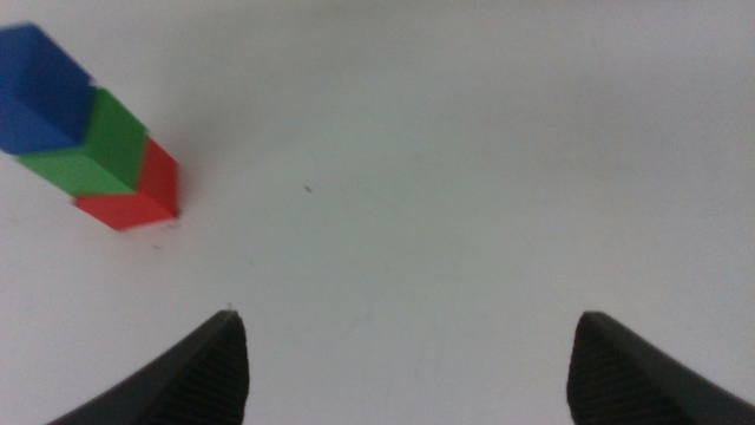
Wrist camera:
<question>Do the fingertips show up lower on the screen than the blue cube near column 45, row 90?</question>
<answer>yes</answer>
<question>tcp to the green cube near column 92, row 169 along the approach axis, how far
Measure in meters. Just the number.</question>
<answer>0.219</answer>
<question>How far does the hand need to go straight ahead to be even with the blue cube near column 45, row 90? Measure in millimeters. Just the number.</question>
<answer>198</answer>
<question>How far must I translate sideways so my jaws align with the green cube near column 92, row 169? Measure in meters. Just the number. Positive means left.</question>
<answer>0.184</answer>
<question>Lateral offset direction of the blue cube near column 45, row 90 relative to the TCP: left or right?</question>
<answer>left</answer>
